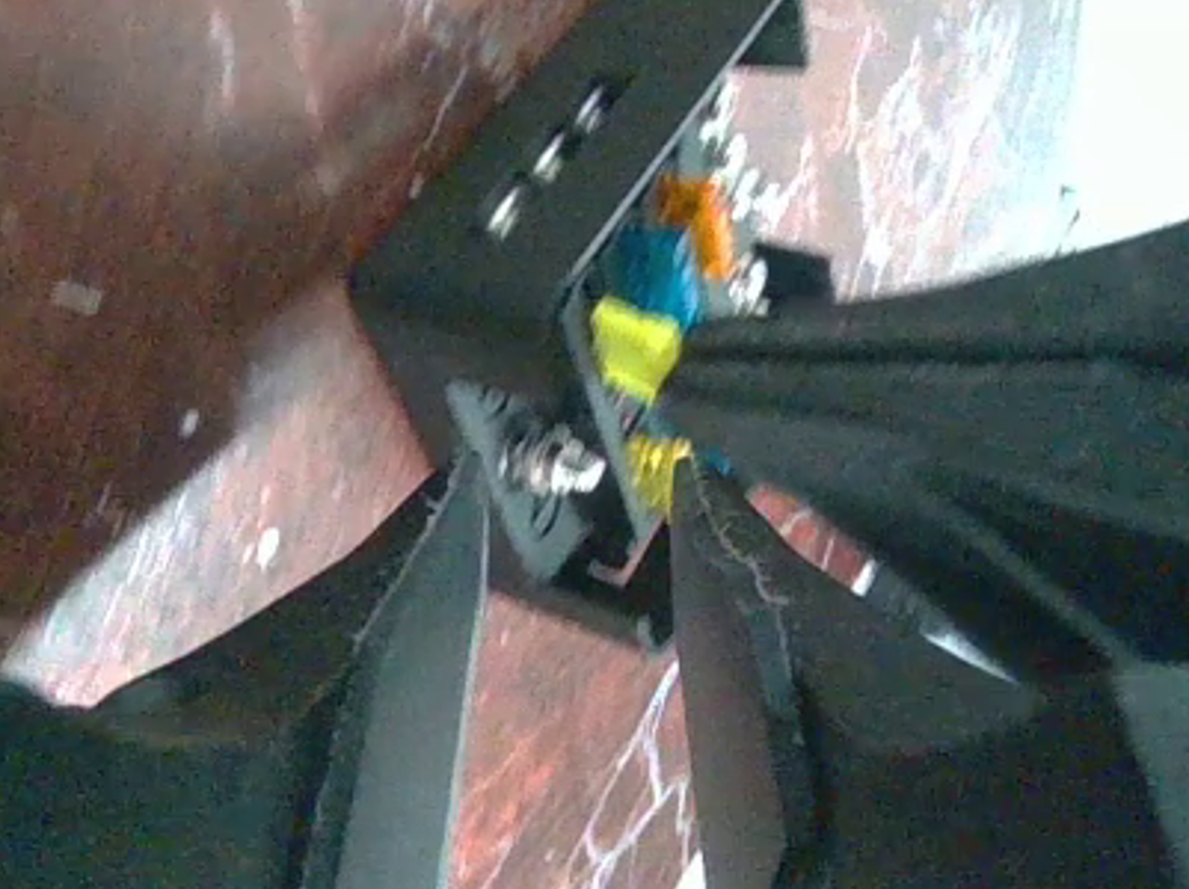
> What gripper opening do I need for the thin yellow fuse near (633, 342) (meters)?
0.012 meters
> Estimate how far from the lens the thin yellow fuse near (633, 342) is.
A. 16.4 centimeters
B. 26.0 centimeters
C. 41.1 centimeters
A
